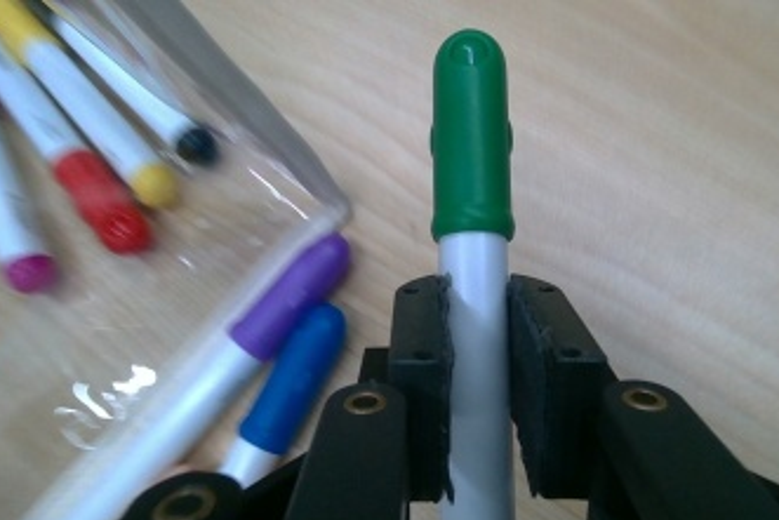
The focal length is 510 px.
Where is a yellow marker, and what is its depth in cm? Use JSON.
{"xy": [137, 163], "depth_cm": 18.1}
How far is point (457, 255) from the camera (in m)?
0.104
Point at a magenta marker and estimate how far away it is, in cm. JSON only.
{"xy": [1, 203], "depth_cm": 18.3}
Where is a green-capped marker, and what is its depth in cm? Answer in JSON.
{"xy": [469, 140], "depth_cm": 10.7}
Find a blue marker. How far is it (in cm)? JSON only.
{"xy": [309, 351], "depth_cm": 15.8}
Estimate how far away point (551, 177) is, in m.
0.183
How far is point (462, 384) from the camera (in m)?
0.094
